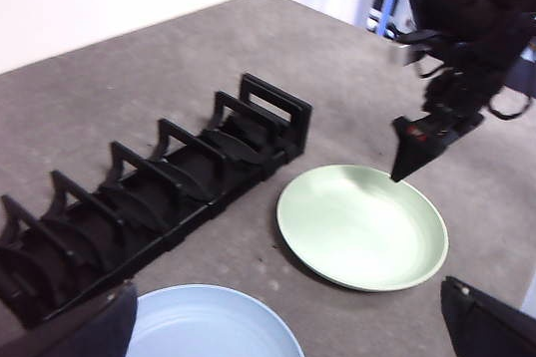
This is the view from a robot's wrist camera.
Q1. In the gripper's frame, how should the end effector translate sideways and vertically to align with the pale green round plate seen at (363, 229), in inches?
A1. The gripper should go 3.5 in right and 5.9 in down.

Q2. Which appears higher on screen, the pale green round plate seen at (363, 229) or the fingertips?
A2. In the camera image, the pale green round plate seen at (363, 229) appears higher than the fingertips.

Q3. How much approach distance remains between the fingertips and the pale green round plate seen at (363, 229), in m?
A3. Roughly 0.385 m ahead of the tips.

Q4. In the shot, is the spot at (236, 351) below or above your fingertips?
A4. The spot at (236, 351) appears below the fingertips in the shot.

